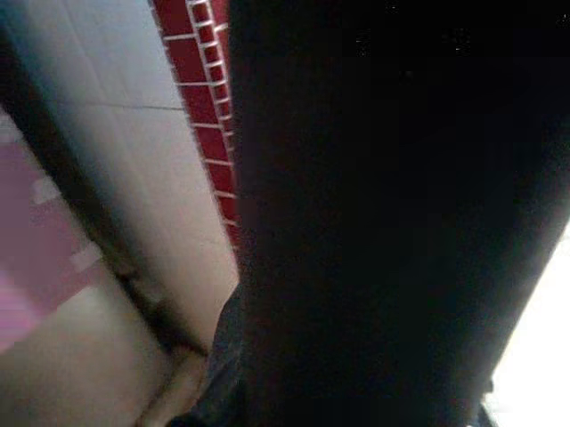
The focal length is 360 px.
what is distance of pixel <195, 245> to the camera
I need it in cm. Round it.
64cm
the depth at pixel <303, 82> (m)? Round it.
0.06m
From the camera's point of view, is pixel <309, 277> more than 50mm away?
yes
